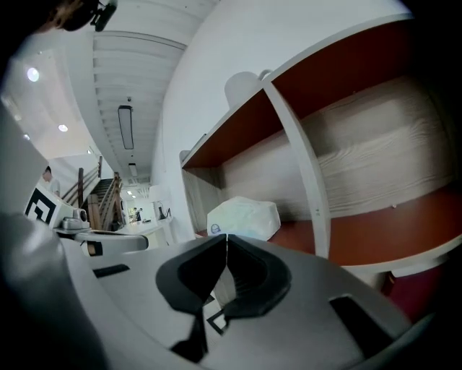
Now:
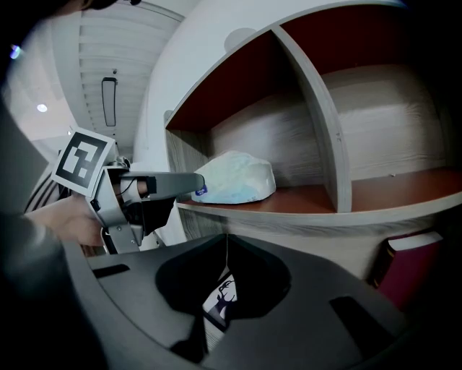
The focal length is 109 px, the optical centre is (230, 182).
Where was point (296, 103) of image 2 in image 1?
hidden
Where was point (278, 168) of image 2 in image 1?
[283, 204]
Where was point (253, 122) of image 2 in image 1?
[259, 159]
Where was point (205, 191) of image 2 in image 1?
[218, 230]
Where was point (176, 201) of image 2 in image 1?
[194, 232]
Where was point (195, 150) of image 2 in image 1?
[209, 184]
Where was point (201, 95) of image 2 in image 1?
[209, 143]
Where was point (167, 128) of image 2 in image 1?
[183, 168]
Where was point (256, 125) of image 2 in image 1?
[262, 162]
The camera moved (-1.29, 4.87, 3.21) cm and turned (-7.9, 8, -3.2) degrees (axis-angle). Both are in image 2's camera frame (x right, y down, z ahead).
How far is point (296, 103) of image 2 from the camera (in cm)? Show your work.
Same point in image 1: hidden, so can't triangulate
Estimated depth ≈ 16.7 cm
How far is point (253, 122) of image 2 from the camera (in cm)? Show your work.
Same point in image 1: (259, 159)
Lens distortion: too large to triangulate
Estimated depth ≈ 23.5 cm
